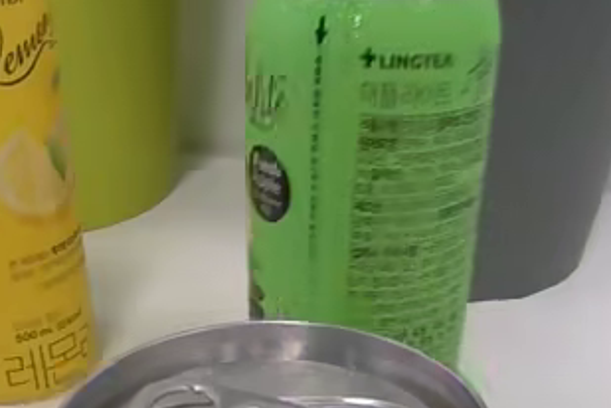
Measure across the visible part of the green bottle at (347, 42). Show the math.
True span ≈ 5.8 cm
Edges: (248, 31), (495, 59)
Span in pixels = √((495 − 248)² + (59 − 31)²) = 249 px
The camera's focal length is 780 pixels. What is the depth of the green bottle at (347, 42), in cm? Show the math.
Distance = focal length × true span ÷ span in pixels = 780 × 5.8 ÷ 249 = 18.2 cm
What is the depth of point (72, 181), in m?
0.289
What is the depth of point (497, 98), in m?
0.319
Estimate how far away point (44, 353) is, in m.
0.299
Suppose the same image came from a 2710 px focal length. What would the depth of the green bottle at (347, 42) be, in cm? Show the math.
Distance = focal length × true span ÷ span in pixels = 2710 × 5.8 ÷ 249 = 63.1 cm
